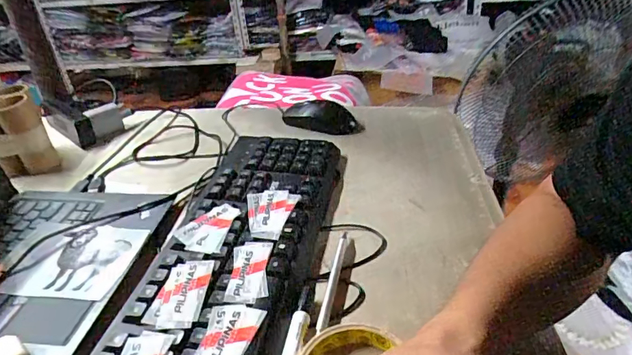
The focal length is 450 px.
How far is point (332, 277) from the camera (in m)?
0.418
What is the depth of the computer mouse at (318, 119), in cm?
67.2
